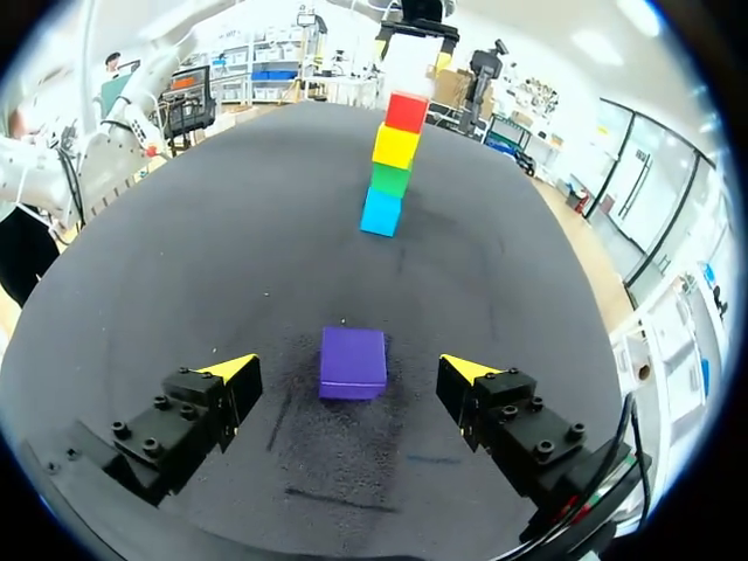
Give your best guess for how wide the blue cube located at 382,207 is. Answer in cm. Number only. 3.1
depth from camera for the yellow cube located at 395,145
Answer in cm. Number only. 17.9
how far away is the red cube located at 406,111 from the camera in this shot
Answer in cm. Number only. 16.5
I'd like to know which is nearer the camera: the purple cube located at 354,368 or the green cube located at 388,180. purple cube
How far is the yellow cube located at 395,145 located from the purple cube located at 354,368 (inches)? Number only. 6.6
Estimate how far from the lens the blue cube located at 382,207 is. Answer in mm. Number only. 203
